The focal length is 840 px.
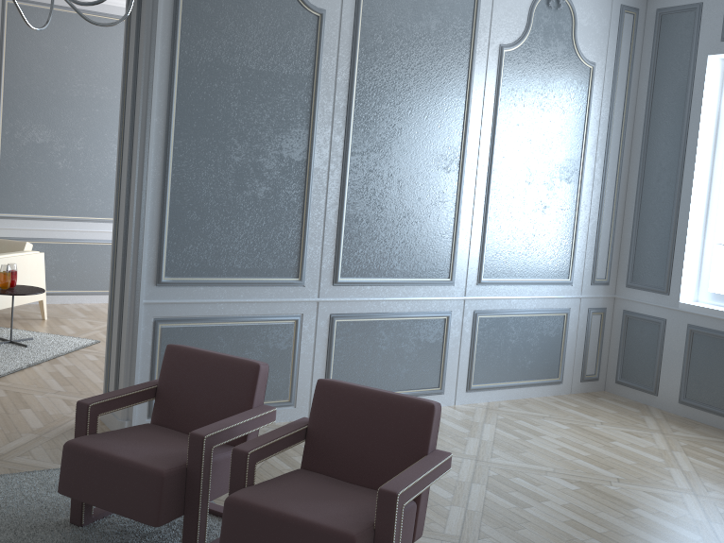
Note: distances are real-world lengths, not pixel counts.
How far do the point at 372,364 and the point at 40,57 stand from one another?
4233 millimetres

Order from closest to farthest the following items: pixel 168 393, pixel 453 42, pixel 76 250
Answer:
pixel 168 393 < pixel 453 42 < pixel 76 250

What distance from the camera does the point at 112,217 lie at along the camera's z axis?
7474 mm

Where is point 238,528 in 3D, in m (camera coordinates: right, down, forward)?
(-0.37, 0.76, 2.49)

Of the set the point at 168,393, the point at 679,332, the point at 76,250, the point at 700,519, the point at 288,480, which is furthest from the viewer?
the point at 76,250

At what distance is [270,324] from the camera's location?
4.37 m

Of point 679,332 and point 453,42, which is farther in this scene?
point 679,332

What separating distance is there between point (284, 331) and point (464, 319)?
1232 mm

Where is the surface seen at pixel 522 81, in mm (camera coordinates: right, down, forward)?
(969, -1152, 5098)

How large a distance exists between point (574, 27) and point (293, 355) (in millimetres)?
2717

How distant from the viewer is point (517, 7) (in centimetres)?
500

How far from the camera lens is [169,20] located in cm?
384

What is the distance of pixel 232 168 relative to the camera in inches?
162

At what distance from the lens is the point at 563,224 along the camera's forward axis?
546 cm

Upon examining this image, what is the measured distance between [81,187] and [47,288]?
3.08 ft

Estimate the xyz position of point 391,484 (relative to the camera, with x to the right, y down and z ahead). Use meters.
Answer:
(0.08, 0.62, 2.45)

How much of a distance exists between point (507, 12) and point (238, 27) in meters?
1.76

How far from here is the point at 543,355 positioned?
553 centimetres

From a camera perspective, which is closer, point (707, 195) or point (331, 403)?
point (331, 403)

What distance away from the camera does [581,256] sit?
560cm

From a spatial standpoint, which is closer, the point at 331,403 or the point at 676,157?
the point at 331,403

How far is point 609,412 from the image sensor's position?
535 centimetres

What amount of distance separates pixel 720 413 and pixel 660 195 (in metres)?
1.40
